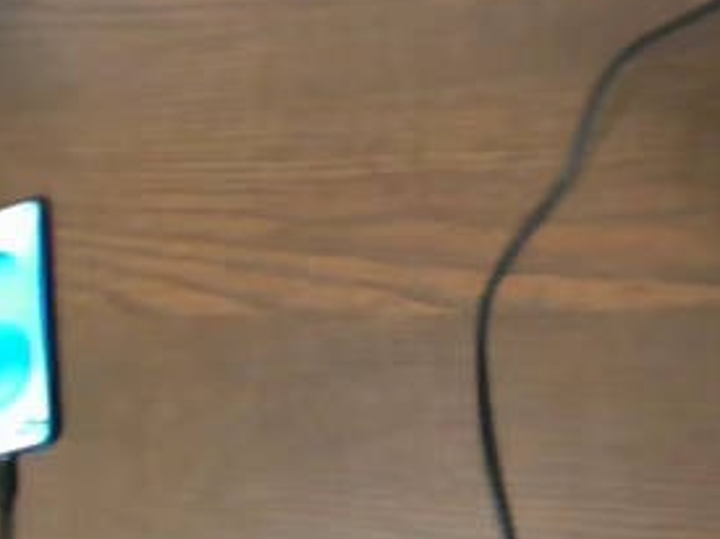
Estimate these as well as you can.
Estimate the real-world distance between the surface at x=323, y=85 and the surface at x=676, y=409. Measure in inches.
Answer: 10.2 in
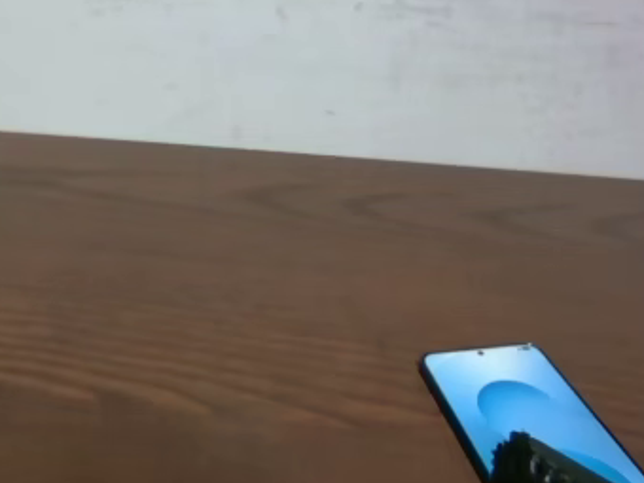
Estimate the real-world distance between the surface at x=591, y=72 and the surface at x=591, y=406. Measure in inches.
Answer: 13.6 in
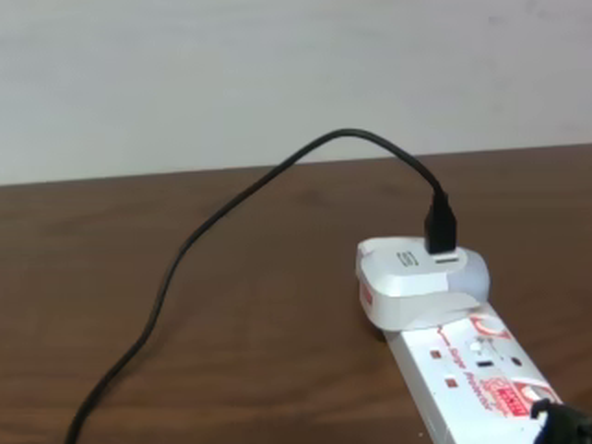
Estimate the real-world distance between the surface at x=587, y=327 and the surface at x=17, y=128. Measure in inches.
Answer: 20.2 in
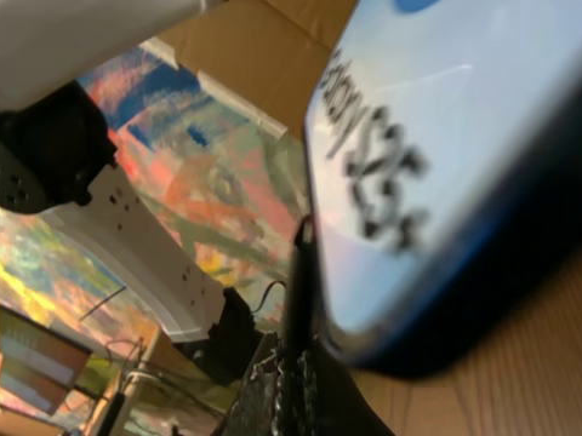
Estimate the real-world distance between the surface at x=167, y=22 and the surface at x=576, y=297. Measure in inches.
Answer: 12.1 in
